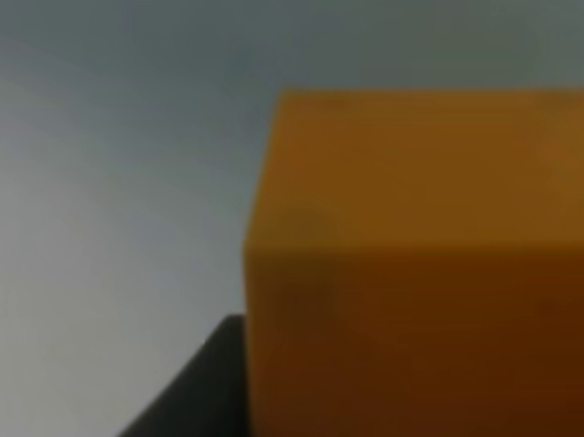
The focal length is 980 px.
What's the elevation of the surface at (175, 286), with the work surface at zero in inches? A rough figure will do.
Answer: 0in.
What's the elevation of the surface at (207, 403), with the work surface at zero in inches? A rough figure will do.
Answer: 4in.
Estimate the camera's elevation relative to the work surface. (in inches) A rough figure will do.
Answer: 6in.
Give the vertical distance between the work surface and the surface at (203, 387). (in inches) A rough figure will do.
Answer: 4in.
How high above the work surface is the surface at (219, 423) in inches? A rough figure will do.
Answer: 4in.
